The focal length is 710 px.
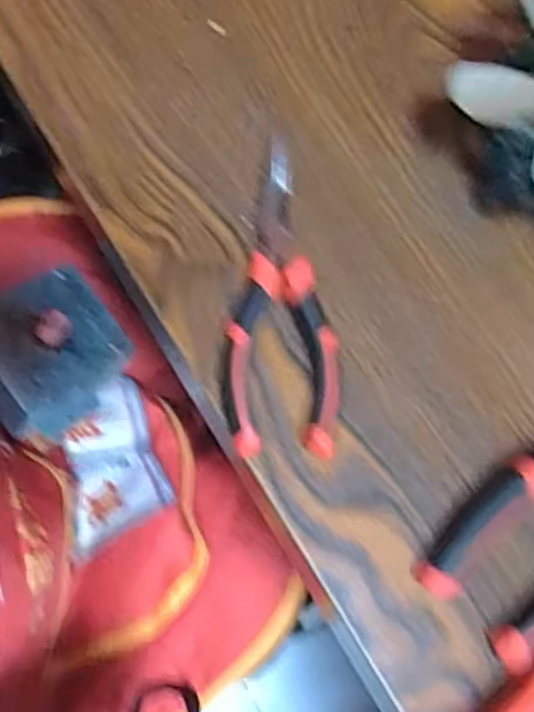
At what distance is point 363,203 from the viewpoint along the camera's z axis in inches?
14.56

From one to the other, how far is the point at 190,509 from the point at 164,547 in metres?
0.03

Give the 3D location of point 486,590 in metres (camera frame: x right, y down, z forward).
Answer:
(0.096, 0.104, 0.324)

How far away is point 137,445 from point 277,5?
0.31 m

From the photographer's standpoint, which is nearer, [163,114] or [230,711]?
[163,114]

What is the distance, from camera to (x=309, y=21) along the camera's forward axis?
0.40 metres

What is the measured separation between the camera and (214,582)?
516 millimetres

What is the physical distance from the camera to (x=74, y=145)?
36.3 cm

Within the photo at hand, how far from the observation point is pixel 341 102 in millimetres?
386

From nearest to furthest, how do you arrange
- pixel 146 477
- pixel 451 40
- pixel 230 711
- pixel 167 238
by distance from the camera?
pixel 167 238 < pixel 451 40 < pixel 146 477 < pixel 230 711

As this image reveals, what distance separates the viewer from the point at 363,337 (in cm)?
35.2

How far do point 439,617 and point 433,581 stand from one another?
0.02 m

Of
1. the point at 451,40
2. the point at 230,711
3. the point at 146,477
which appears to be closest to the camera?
the point at 451,40

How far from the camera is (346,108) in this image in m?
0.39

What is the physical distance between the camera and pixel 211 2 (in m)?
0.39

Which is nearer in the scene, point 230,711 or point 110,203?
point 110,203

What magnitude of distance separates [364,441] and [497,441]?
0.06 meters

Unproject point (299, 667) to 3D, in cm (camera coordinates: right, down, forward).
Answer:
(4.2, 43.9, 101.1)

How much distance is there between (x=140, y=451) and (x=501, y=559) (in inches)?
10.99

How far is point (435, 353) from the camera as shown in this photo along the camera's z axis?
0.36 metres

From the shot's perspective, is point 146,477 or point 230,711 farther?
point 230,711

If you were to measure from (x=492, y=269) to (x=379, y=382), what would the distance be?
86 millimetres

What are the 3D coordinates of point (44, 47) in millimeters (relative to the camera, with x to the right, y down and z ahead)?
(-123, -169, 382)
